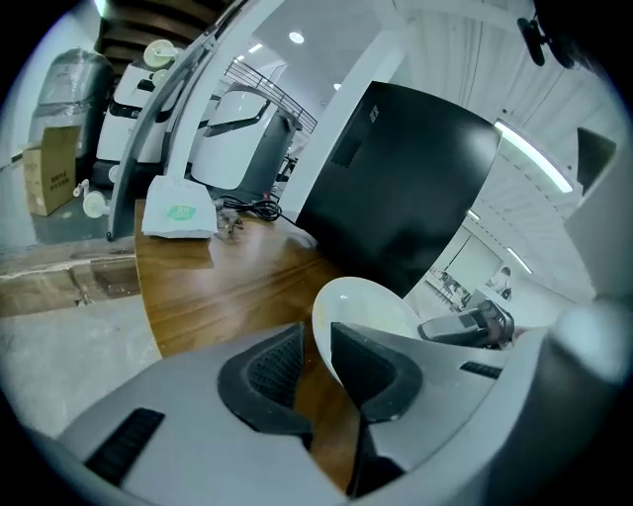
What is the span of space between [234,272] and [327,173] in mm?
398

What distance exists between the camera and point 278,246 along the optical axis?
37.0 cm

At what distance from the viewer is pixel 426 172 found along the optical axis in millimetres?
304

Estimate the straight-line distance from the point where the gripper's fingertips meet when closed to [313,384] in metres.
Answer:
0.108

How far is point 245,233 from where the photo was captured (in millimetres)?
340

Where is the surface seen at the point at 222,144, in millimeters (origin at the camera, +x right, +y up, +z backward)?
(-834, 939, -995)

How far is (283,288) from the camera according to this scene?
25.9 cm

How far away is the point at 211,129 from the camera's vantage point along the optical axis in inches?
37.38

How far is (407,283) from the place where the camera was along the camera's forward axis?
1.139 ft

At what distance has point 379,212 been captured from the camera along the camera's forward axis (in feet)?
1.235

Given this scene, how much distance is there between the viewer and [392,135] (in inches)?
13.10

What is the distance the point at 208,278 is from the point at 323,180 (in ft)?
1.376

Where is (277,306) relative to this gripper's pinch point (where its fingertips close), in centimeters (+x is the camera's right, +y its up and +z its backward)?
(-7.1, -3.0, -11.0)

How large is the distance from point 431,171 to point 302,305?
17.17 inches

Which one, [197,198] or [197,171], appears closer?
[197,198]

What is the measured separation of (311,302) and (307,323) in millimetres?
49

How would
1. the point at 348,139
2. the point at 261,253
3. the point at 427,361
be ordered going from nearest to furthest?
the point at 427,361 → the point at 261,253 → the point at 348,139

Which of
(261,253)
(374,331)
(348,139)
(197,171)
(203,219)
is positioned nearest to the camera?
(374,331)

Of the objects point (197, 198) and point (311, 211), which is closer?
point (197, 198)

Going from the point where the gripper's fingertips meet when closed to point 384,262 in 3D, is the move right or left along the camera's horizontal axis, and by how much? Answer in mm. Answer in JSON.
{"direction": "right", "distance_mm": 167}

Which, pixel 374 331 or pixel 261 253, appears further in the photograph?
pixel 261 253

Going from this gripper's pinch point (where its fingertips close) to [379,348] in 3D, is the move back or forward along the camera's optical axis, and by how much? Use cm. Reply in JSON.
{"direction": "back", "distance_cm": 4.2}

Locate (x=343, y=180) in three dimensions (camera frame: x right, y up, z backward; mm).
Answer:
(76, 219, -421)

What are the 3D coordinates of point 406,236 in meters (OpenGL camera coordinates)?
(0.222, 0.041, -0.343)

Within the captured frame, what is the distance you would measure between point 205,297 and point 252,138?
1529mm

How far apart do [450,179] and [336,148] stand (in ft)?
1.153

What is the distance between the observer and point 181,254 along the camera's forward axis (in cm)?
19.1
